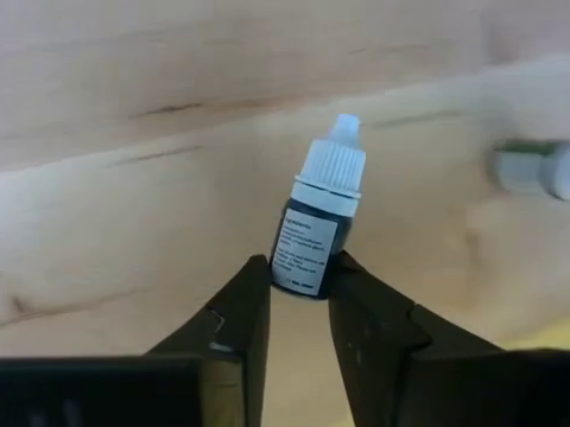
Distance of the dark bottle at (309,242) from the lens?
1. 9.8 cm 2. 19.9 cm 3. 40.3 cm 4. 4.8 cm
1
Work out which of the surface at (437,183) and the surface at (296,225) is closer to the camera.
1. the surface at (296,225) 2. the surface at (437,183)
1
How far does the camera sit from the surface at (273,90)?
1. 11.9 cm 2. 25.1 cm 3. 17.3 cm
1
